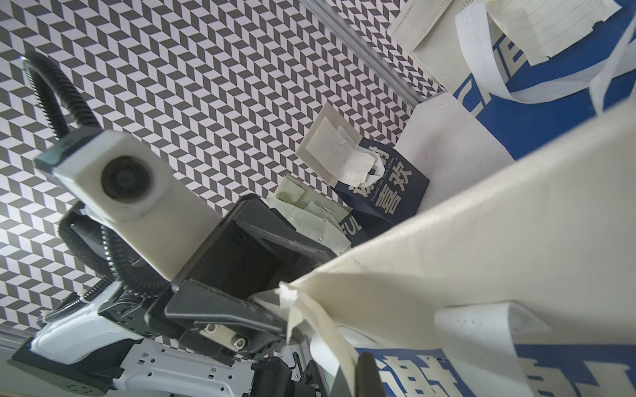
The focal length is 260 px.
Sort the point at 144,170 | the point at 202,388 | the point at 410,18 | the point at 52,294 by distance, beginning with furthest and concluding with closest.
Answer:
the point at 52,294
the point at 202,388
the point at 410,18
the point at 144,170

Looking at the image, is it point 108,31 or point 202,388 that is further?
point 108,31

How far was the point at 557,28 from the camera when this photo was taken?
200 millimetres

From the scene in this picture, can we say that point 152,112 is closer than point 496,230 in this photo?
No

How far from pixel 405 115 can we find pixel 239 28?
50.3 centimetres

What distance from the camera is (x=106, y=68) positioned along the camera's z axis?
60.4 cm

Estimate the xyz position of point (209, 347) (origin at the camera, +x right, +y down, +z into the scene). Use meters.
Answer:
(-0.072, 0.095, 0.173)

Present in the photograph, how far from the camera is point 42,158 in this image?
0.127 metres

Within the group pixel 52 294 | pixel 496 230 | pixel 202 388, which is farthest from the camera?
pixel 52 294

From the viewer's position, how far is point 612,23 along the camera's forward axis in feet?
0.593

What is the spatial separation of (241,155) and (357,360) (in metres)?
0.661

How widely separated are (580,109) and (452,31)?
0.418 feet

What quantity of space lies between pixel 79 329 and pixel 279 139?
524mm

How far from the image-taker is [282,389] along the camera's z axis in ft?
1.446

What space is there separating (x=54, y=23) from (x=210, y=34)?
0.928 feet

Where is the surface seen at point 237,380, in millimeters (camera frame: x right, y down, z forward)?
(-134, 288, 427)

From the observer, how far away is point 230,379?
1.390 feet

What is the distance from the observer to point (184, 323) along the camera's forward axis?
0.518ft

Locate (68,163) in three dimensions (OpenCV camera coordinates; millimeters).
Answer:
(-113, -14, 128)

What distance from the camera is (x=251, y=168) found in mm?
700

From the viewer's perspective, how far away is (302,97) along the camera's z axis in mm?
720

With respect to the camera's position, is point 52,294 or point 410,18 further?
point 52,294

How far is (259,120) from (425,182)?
0.443m
